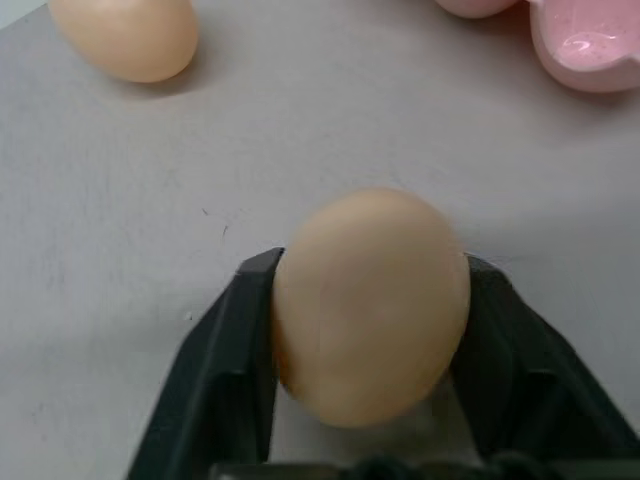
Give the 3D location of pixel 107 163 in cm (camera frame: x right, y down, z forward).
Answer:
(-6.7, -2.5, 12.2)

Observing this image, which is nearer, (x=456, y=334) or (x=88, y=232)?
(x=456, y=334)

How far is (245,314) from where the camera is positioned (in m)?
0.069

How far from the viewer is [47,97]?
136mm

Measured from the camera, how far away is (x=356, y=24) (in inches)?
5.41

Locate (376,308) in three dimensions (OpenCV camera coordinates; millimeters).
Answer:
(10, 11, 68)

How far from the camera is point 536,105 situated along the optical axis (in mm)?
115

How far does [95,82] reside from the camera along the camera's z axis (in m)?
0.136

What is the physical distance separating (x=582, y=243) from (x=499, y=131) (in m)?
0.039

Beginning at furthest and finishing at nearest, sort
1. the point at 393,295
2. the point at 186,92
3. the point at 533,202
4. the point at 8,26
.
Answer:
the point at 8,26, the point at 186,92, the point at 533,202, the point at 393,295

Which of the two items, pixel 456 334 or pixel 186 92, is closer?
pixel 456 334

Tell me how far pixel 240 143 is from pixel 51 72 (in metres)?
0.083

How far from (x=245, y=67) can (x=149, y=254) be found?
7.2 centimetres

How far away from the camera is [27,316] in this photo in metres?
0.103

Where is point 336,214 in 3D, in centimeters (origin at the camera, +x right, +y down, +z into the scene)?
(0.3, -0.5, 7.6)

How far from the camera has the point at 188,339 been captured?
0.223 feet

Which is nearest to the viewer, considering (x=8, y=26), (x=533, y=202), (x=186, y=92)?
(x=533, y=202)

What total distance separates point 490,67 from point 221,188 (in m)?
0.092

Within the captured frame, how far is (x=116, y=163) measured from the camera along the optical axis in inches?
4.79

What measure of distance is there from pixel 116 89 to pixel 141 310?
0.082 m

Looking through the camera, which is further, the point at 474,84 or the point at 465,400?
the point at 474,84

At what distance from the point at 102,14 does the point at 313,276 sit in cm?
9.6

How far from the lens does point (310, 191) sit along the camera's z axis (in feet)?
0.365
